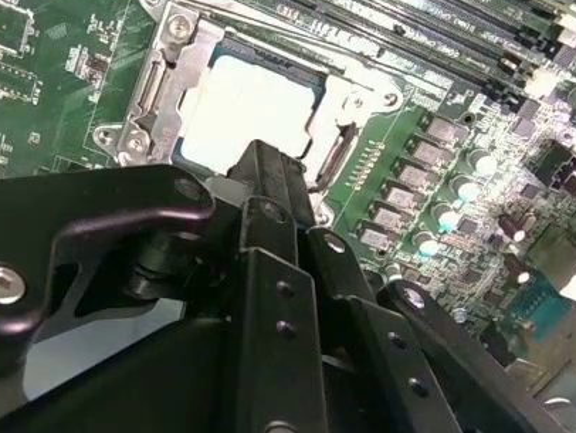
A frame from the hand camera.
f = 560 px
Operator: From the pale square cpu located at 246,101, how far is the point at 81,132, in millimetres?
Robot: ~67 millimetres
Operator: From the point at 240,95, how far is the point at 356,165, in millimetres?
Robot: ~57 millimetres
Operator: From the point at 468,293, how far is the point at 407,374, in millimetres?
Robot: ~191 millimetres
